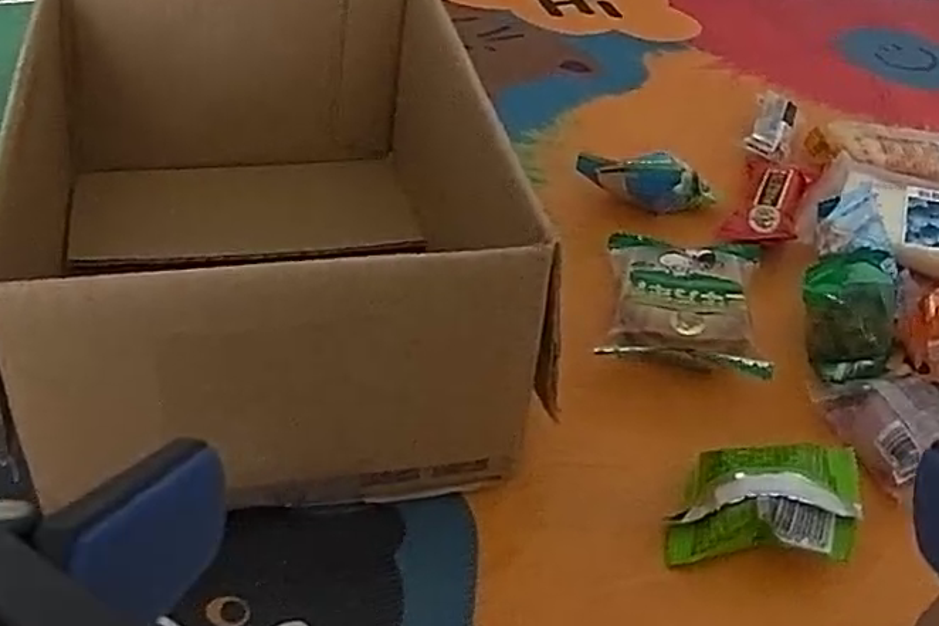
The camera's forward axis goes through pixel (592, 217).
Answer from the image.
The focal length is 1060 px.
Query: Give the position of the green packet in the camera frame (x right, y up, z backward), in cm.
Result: (5.8, -9.3, -30.4)
